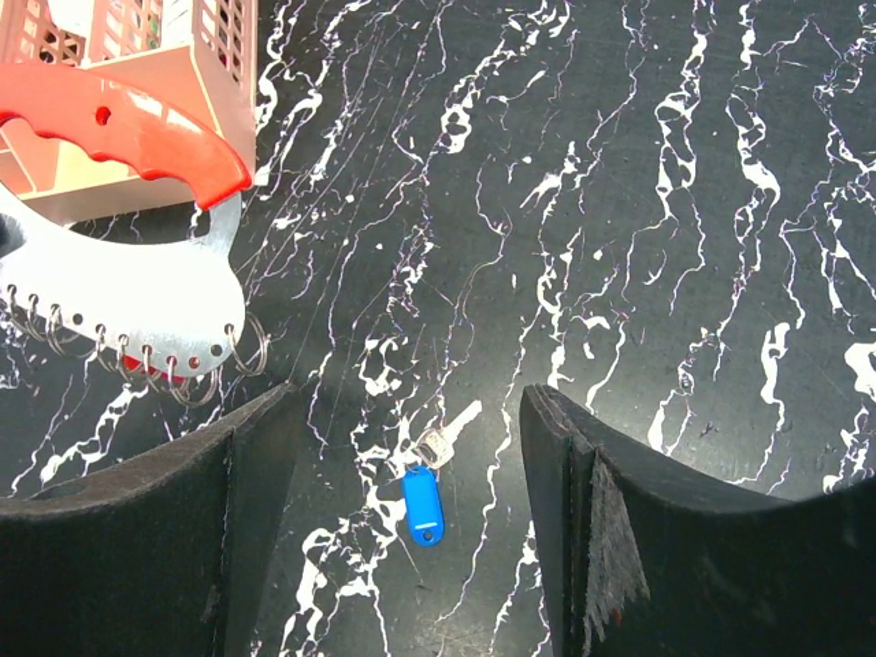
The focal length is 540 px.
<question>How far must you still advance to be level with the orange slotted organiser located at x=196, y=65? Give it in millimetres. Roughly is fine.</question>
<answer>293 millimetres</answer>
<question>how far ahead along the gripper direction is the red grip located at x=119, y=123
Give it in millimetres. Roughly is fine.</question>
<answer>91 millimetres</answer>
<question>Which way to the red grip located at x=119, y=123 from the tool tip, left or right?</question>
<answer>Left</answer>
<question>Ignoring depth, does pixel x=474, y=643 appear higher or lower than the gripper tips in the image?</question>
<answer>Lower</answer>
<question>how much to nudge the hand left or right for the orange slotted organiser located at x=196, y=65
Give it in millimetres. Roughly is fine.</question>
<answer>Left: 152 millimetres</answer>
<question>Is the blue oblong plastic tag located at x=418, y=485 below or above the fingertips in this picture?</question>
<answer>Below</answer>
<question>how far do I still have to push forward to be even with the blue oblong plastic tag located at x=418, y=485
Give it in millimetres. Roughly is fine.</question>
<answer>61 millimetres</answer>
